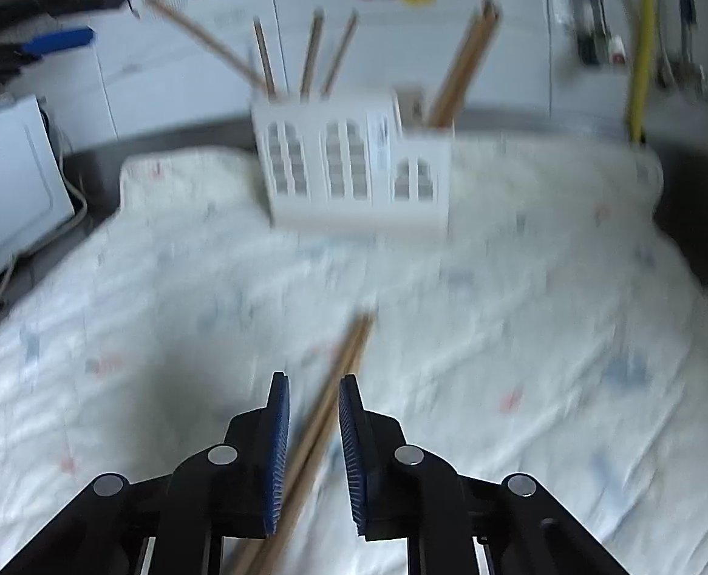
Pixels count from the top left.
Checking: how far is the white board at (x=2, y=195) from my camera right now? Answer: 37.6 cm.
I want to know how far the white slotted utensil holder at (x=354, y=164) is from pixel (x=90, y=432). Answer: 30.9 cm.
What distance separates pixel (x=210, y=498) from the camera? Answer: 6.0 cm.
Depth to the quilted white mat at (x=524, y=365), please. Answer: 22.6 cm.
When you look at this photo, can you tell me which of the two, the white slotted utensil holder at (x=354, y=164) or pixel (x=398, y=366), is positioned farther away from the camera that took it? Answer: The white slotted utensil holder at (x=354, y=164).
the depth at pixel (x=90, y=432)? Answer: 19.2 cm.
